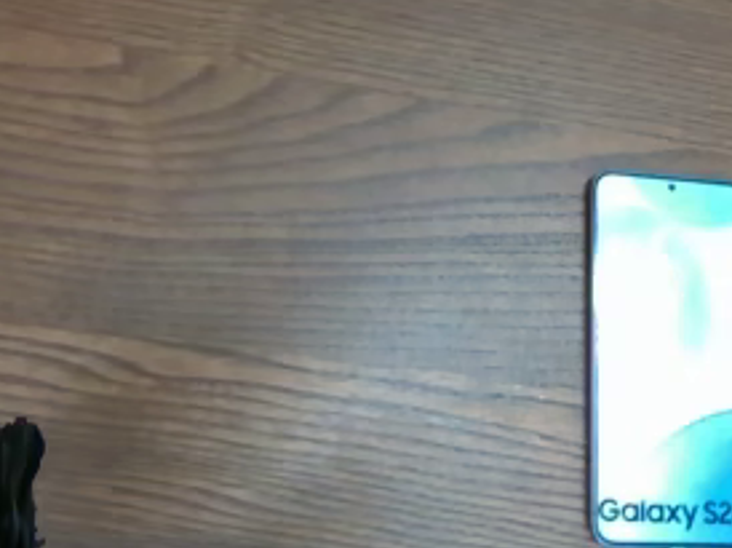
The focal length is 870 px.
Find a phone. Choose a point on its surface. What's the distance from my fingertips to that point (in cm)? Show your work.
Where the fingertips would meet: at (447, 488), depth ≈ 9.5 cm
Phone: at (677, 431), depth ≈ 36.5 cm
Forward = object depth − fingertip depth = 36.5 − 9.5 = 27.0 cm
Right of the fingertips ≈ 9.4 cm
Down from the fingertips ≈ 7.2 cm
Total distance = √(forward² + right² + down²) = √(27.0² + 9.4² + 7.2²) = 29.5 cm
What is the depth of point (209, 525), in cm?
33.1
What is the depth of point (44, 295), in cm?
34.2
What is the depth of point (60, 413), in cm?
33.2
